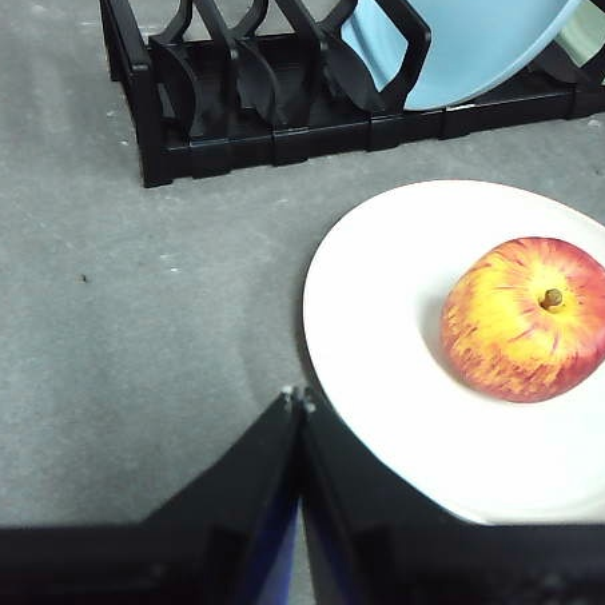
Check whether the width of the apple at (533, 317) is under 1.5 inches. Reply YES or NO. NO.
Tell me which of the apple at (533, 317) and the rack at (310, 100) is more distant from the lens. The rack is the more distant one.
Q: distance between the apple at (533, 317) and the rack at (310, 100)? 19.1 centimeters or so.
